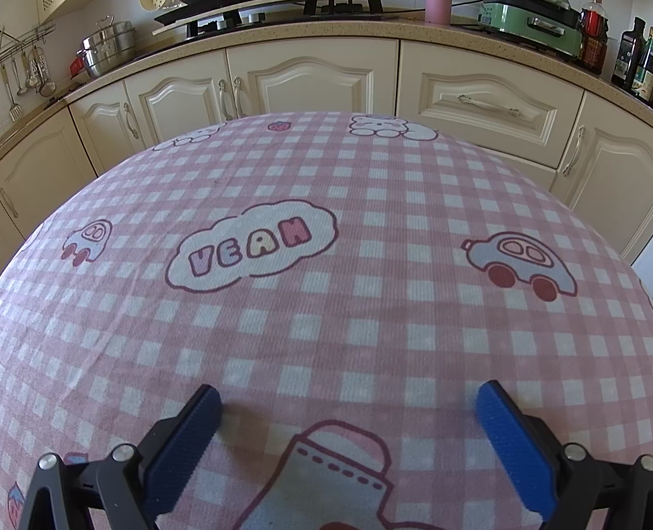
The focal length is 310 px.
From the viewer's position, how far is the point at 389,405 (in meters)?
0.10

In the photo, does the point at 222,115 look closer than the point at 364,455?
No

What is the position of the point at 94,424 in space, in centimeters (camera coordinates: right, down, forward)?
(-10.9, 6.8, 10.0)

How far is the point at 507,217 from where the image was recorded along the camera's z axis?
0.17m

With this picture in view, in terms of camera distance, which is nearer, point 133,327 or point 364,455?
point 364,455

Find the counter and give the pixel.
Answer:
(397, 26)

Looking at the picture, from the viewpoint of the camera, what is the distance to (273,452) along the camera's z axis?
9.5 centimetres

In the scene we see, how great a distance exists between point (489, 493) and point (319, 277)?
4.64 inches

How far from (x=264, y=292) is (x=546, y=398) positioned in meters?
0.13

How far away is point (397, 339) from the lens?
12.2 cm

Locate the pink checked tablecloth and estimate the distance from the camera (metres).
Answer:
(344,274), 0.147 metres

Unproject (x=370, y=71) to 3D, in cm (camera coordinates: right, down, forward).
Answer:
(8.6, -41.8, 57.1)

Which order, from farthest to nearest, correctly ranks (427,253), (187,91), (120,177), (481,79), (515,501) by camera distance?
(187,91), (481,79), (120,177), (427,253), (515,501)

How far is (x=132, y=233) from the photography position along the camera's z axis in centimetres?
18.7

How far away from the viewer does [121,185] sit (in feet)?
0.78

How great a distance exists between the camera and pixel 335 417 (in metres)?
0.10

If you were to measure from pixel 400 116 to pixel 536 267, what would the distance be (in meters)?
0.59

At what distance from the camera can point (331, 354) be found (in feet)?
0.39

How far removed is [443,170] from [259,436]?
19.9 cm
